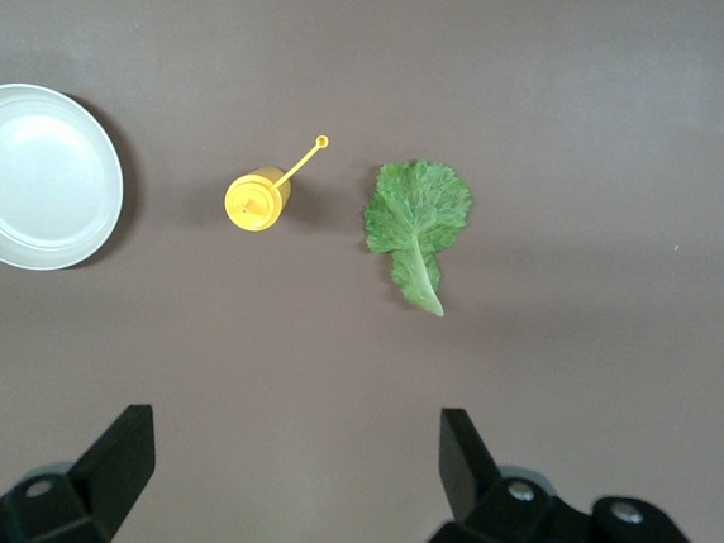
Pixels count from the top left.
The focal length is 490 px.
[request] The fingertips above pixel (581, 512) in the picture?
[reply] Yes.
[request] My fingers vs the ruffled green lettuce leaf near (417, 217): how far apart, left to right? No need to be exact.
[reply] For the ruffled green lettuce leaf near (417, 217): 11 centimeters to the right.
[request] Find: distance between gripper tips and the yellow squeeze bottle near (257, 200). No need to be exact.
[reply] 26 centimeters.
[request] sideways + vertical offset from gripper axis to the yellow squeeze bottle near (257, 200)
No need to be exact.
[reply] Aligning the claw with the yellow squeeze bottle near (257, 200) in the gripper's frame takes 5 centimeters to the left and 7 centimeters up.
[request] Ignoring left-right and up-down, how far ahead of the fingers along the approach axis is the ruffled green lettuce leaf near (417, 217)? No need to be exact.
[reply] About 38 centimeters along the axis.
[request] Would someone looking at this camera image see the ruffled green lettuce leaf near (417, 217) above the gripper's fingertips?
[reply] Yes.
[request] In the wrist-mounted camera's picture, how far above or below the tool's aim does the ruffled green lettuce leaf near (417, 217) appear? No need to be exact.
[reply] Estimate: 4 centimeters up.
